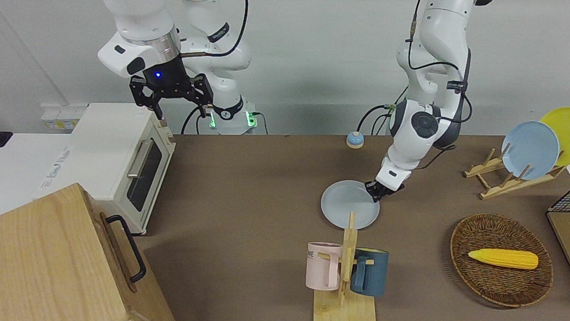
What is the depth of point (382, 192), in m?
1.00
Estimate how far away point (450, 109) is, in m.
0.86
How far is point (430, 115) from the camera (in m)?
0.79
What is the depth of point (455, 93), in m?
0.85
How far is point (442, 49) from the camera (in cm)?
81.9
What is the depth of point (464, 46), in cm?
81.7
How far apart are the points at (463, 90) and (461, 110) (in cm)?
5.0
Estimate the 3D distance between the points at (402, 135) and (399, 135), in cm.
1.8
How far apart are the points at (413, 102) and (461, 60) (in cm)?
14.8
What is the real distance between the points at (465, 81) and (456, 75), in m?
0.03
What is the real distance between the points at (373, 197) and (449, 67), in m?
0.42
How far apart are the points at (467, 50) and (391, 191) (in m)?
0.43
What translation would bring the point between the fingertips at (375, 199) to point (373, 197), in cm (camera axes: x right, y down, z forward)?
-0.9, -0.7, -2.5
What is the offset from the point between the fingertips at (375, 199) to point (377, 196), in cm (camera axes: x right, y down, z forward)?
0.2, -1.2, -4.7
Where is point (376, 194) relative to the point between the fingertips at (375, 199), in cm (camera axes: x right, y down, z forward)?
-0.3, -1.7, -4.7
